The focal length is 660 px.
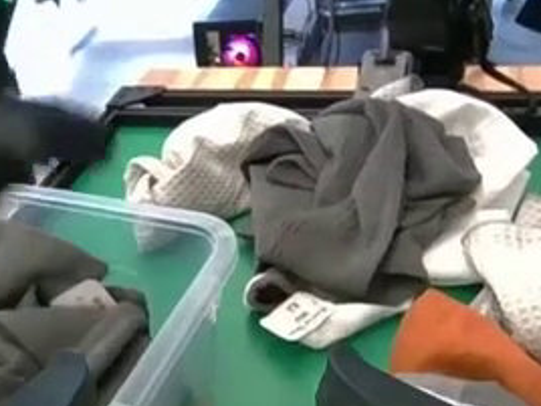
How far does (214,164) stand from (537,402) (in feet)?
1.178

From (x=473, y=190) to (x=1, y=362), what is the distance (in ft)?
1.283

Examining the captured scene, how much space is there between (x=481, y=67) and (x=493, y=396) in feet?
1.731

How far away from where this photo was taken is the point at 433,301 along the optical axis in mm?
415

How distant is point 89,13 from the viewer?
423.1 centimetres

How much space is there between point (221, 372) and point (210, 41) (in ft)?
6.611

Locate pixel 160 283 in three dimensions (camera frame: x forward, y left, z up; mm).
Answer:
(382, 65, -48)

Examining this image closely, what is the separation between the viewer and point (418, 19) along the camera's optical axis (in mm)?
663

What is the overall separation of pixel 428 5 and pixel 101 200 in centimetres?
39.2

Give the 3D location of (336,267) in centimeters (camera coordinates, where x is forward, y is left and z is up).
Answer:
(50.1, -4.6, -4.9)

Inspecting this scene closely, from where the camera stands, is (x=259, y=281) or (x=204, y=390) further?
(x=259, y=281)

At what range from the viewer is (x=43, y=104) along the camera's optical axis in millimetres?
239

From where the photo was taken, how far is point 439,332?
397mm

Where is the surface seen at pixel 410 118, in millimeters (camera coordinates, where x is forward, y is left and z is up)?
(581, -112, 68)

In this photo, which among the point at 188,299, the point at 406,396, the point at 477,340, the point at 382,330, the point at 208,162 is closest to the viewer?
the point at 406,396

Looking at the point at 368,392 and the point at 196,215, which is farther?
the point at 196,215

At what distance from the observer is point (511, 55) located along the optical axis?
3.127 meters

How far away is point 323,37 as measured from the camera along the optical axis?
2921mm

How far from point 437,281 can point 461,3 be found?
0.935 ft

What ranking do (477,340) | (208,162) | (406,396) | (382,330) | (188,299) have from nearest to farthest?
(406,396), (188,299), (477,340), (382,330), (208,162)

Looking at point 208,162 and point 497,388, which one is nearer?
point 497,388

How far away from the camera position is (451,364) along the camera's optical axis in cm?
38.3

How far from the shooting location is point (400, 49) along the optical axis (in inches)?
28.33
